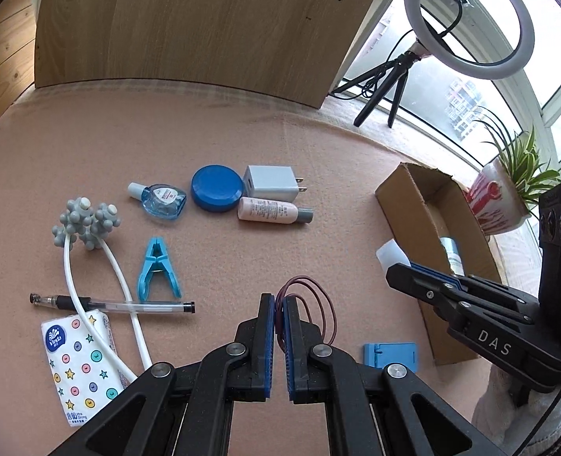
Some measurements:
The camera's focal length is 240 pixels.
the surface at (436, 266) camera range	225 mm
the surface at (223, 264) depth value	192 mm
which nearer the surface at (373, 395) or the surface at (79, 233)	the surface at (373, 395)
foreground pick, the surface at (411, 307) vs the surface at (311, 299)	the surface at (311, 299)
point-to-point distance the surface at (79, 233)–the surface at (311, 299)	195 mm
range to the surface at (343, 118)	411 mm
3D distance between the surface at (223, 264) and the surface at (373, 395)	155 mm
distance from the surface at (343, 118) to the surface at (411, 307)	344 mm
